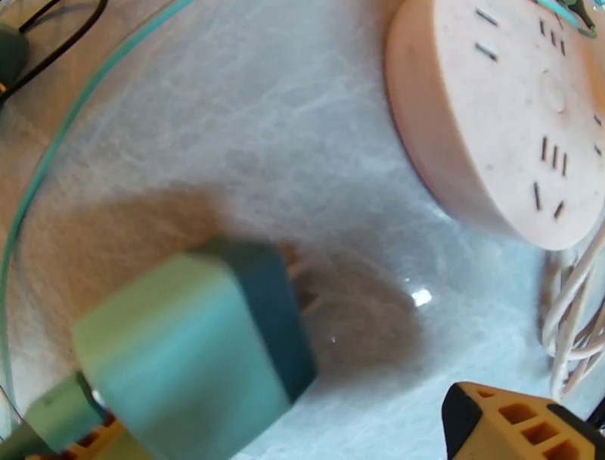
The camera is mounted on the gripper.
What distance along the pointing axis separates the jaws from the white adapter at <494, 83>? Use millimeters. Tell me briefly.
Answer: About 12 mm, forward only.
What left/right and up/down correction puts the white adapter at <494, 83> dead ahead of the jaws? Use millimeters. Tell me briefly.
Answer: 44 mm right and 92 mm up to line up with the white adapter at <494, 83>.
